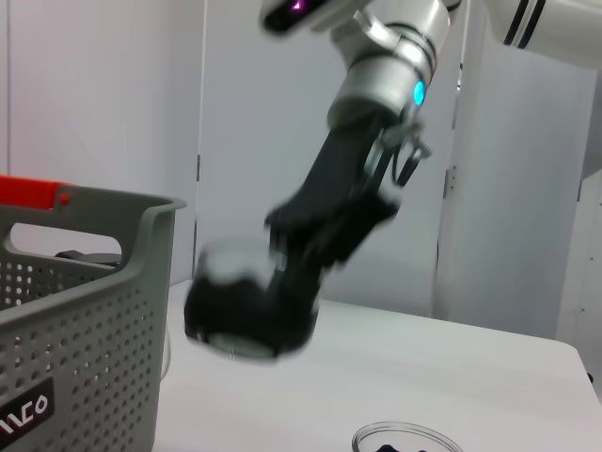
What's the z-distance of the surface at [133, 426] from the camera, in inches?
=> It's roughly 15 inches from the lens.
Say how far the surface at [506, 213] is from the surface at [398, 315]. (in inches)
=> Looks like 10 inches.
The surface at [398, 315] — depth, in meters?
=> Roughly 0.85 meters.
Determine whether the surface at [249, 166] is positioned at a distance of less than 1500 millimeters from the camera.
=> yep
